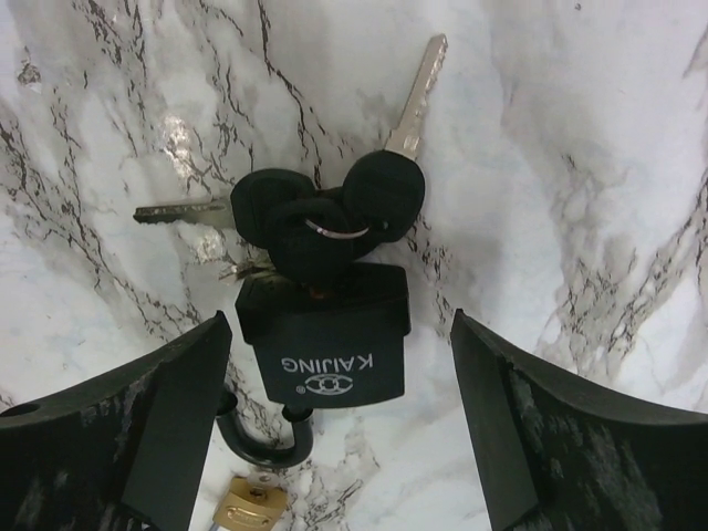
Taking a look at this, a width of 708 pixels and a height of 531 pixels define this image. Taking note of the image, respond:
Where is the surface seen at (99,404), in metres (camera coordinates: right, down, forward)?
(-0.046, 0.025, 0.077)

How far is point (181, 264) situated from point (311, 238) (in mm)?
56

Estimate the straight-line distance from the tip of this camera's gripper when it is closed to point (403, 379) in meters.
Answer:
0.032

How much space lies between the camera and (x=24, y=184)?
0.142 m

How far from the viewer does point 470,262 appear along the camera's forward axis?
162 millimetres

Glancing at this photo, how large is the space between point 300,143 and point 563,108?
0.084 metres

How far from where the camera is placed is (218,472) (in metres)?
0.213

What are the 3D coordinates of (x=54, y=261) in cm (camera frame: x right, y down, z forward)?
(-10.9, -0.2, 15.5)

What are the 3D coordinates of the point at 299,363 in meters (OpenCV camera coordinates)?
(-0.020, 0.033, 0.149)

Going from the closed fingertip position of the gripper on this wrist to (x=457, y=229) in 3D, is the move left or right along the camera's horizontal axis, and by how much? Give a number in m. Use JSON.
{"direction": "right", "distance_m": 0.042}

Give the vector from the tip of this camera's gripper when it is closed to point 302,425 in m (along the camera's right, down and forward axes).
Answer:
(-0.016, 0.045, 0.030)

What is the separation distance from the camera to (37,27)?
0.121 m

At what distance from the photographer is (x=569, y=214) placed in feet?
0.506

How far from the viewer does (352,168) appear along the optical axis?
134 millimetres

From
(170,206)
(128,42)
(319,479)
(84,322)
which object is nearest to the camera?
(128,42)

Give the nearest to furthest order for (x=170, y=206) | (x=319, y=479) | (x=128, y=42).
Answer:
(x=128, y=42), (x=170, y=206), (x=319, y=479)

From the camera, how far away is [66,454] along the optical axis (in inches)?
2.57

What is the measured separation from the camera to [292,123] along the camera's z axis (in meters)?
0.136

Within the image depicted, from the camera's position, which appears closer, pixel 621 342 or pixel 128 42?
pixel 128 42

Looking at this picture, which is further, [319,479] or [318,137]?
[319,479]

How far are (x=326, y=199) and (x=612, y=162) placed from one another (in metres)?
0.098

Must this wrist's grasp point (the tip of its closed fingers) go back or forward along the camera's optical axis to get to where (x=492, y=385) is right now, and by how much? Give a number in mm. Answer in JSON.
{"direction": "back", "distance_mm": 46}

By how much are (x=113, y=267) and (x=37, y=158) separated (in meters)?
0.042

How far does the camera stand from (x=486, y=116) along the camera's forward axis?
137 mm

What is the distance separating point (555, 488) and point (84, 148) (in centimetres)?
15.6

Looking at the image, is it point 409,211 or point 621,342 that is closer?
point 409,211

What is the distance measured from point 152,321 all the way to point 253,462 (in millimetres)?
83
